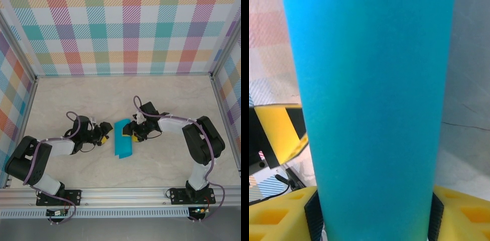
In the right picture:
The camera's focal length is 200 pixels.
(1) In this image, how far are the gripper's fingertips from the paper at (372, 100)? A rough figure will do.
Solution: 2 in
